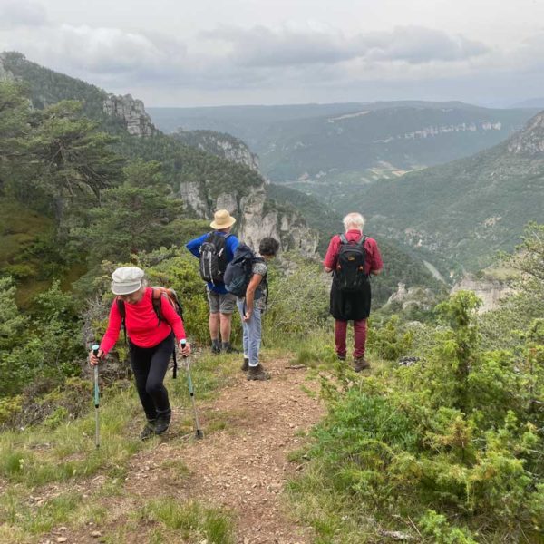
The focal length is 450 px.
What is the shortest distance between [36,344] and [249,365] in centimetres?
1139

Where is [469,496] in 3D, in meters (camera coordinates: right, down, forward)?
(1.22, 1.39, 2.78)

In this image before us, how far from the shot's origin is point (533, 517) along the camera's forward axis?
8.59 ft

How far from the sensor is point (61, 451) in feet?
15.0

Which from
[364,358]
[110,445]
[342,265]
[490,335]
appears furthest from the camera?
[490,335]

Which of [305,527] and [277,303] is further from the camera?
[277,303]

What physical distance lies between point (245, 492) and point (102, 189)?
28.9m

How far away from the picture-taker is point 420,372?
12.1 ft

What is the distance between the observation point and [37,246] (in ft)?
88.6

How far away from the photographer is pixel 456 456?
295cm

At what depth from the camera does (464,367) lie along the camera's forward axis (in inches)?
132

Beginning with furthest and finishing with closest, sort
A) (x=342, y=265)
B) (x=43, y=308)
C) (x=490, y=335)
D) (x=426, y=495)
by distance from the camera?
(x=43, y=308)
(x=490, y=335)
(x=342, y=265)
(x=426, y=495)

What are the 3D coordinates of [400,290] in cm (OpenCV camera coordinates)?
(2216, 321, 7762)

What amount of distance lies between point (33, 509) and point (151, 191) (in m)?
21.6

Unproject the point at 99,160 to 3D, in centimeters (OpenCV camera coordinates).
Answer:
(-1069, -693, 2781)

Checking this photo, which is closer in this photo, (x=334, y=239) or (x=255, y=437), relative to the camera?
(x=255, y=437)

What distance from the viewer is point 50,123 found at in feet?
87.8

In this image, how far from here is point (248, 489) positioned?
3836 mm

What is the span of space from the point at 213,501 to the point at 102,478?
3.71 ft

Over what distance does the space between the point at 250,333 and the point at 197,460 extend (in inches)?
80.5

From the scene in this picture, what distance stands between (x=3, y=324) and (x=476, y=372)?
15.7 metres

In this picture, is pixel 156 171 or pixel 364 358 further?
pixel 156 171

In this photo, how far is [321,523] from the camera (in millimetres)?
3227
